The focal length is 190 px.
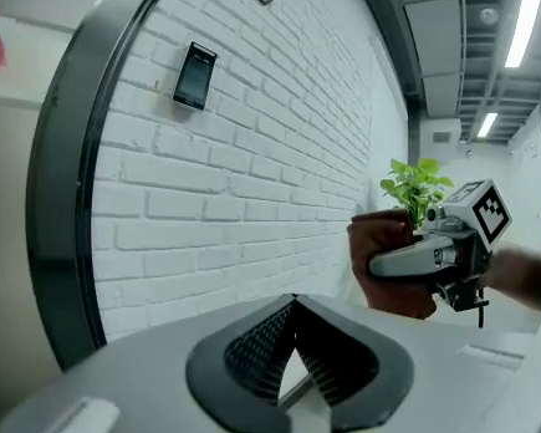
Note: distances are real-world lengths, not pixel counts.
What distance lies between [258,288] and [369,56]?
71.42 inches

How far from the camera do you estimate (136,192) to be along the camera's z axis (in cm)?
33.6

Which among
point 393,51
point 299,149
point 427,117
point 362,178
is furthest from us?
point 427,117

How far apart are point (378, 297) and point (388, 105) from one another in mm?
2128

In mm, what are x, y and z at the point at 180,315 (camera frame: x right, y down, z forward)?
(-226, 246, 427)

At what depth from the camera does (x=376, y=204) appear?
1406mm

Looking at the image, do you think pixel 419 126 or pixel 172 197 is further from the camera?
pixel 419 126

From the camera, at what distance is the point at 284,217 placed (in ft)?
2.104

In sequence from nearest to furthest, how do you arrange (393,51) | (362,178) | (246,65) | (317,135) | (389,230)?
(389,230)
(246,65)
(317,135)
(362,178)
(393,51)

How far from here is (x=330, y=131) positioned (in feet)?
2.555

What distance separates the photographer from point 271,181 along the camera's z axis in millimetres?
578

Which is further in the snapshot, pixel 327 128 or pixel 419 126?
pixel 419 126

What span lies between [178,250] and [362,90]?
54.01 inches

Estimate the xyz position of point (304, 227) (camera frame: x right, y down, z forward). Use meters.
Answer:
(0.131, 0.042, 0.729)

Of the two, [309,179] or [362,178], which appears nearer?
[309,179]

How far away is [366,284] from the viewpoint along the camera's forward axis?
204mm

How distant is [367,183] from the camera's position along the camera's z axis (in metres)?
1.195

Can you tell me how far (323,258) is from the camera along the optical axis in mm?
879

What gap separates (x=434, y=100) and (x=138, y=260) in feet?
12.086

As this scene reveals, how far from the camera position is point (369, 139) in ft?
3.843

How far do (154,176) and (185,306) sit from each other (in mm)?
315

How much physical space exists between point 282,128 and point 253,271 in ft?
1.539

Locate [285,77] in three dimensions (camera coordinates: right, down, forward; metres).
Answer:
(0.040, -0.473, 0.546)
